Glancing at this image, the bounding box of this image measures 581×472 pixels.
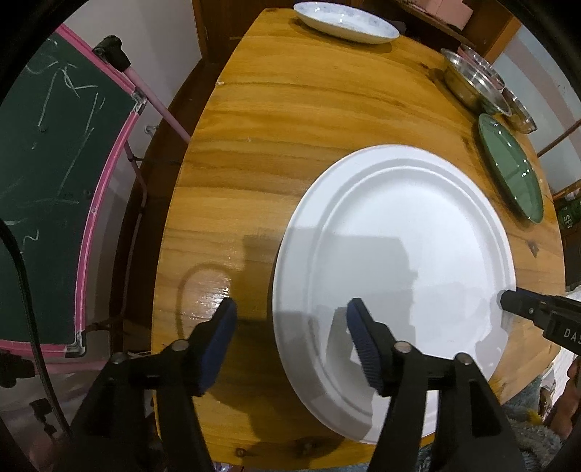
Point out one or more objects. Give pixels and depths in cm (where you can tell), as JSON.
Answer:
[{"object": "large white plate", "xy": [399, 261], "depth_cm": 14.1}, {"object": "white patterned plate", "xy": [345, 21]}]

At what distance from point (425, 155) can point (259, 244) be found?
149mm

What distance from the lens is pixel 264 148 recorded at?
0.16 m

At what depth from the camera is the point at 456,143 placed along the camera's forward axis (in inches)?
7.19

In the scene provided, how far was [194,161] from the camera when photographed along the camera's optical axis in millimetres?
152

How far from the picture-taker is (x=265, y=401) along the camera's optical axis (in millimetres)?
118

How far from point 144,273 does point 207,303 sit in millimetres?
811

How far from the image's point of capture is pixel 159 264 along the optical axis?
0.13 meters

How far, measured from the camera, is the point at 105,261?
60.7 centimetres

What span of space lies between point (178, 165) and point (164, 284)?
3.033 ft

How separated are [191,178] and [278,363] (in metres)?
0.14

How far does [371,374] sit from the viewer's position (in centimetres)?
7.4

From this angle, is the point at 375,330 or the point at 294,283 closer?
the point at 375,330

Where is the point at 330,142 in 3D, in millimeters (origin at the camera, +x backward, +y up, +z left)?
(-163, 83, -34)

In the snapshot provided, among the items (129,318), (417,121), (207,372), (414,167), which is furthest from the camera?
(129,318)

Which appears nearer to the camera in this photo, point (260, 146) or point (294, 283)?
point (294, 283)

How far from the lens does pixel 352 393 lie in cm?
11.3

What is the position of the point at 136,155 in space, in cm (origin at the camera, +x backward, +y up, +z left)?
(-73.0, 38.4, 64.6)
